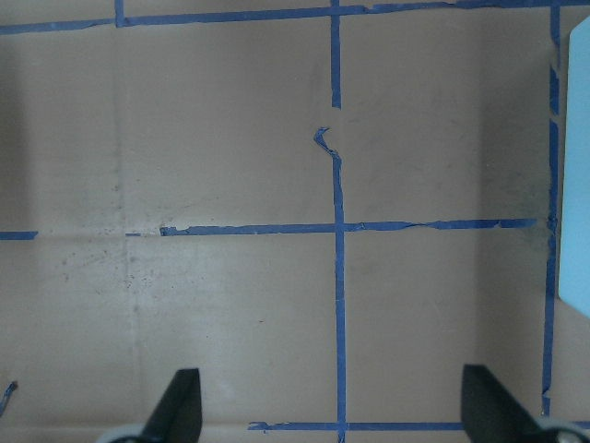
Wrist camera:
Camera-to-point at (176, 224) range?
500 mm
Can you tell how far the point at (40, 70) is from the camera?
489 mm
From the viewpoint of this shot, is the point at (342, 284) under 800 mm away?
Yes
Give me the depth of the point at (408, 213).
485 mm
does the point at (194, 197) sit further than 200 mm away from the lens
Yes
